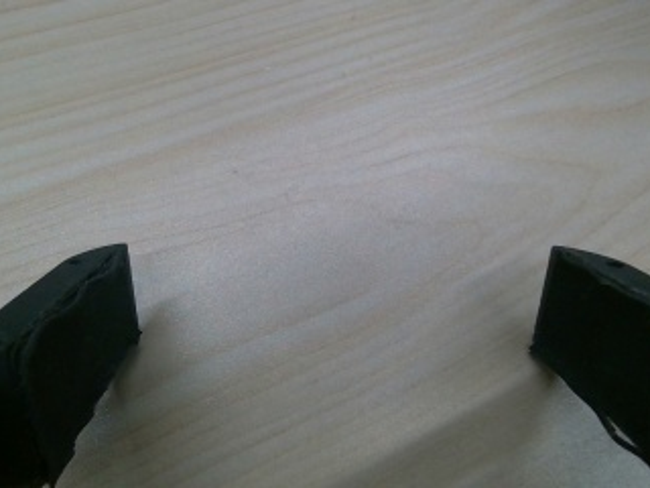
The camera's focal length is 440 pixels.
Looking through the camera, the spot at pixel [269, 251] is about 4 inches away.
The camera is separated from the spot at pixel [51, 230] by 4 inches.
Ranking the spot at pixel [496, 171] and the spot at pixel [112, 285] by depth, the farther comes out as the spot at pixel [496, 171].
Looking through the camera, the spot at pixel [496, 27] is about 6 inches away.
